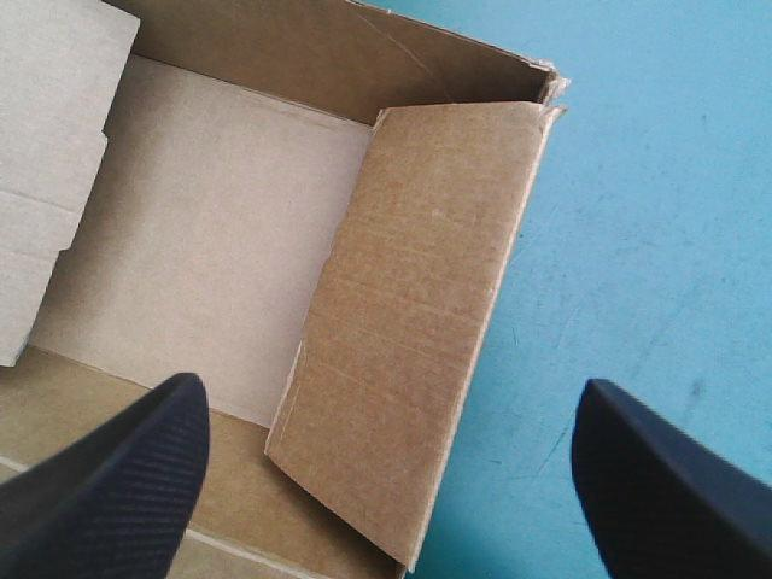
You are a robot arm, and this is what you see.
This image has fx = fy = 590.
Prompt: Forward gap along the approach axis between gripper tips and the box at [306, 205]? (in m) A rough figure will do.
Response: about 0.22 m

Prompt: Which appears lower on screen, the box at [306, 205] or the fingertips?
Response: the fingertips

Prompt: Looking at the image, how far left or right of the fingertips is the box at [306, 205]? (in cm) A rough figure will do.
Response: left: 5 cm

